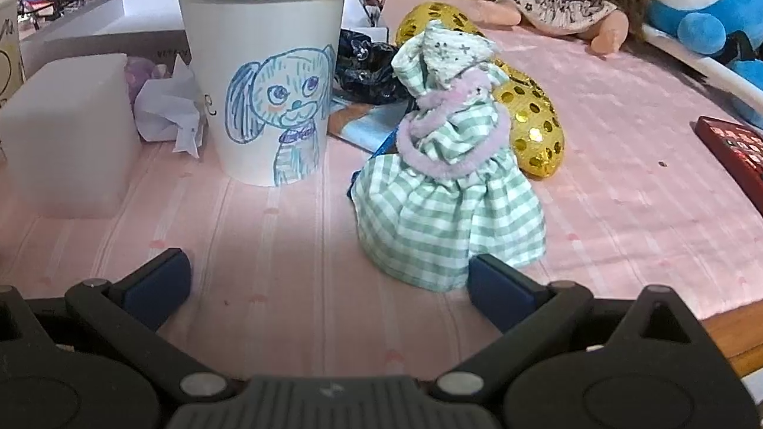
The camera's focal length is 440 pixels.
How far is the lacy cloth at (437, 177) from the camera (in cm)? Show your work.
Actual span ≈ 9.0 cm
Edges: (403, 46), (465, 281)
Span in pixels = √((465 - 403)² + (281 - 46)²) = 243 px
Distance = focal length · actual span / span in pixels = 440 · 9.0 / 243 = 16.3 cm
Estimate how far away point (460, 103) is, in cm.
14.7
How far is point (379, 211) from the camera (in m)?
0.15
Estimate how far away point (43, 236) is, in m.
0.16
